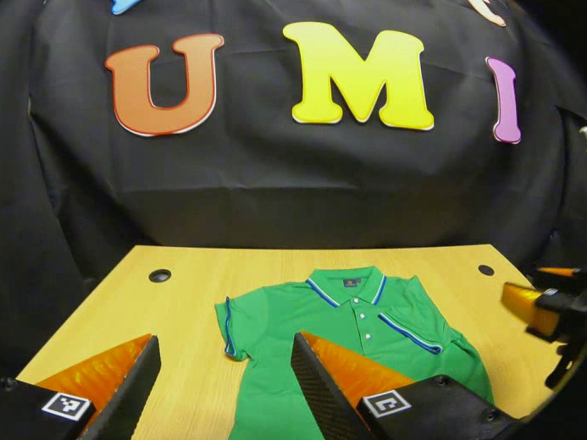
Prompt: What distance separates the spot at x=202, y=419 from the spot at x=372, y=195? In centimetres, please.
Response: Going straight from the spot at x=202, y=419 to the spot at x=372, y=195 covers 55.9 centimetres.

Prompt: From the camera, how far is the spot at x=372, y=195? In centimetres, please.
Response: The spot at x=372, y=195 lies at roughly 59.1 centimetres from the camera.

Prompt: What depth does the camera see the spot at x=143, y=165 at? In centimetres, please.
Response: As far as I can tell, the spot at x=143, y=165 is 53.7 centimetres from the camera.

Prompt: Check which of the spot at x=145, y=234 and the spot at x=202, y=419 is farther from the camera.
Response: Comparing the spot at x=145, y=234 with the spot at x=202, y=419, the object at greater depth is the spot at x=145, y=234.

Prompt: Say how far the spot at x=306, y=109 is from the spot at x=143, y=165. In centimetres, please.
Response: The spot at x=306, y=109 and the spot at x=143, y=165 are 38.6 centimetres apart.

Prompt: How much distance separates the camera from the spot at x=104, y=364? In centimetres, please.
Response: The spot at x=104, y=364 lies at roughly 8.3 centimetres from the camera.

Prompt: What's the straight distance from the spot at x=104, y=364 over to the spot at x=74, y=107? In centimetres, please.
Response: From the spot at x=104, y=364 to the spot at x=74, y=107 it is 67.9 centimetres.

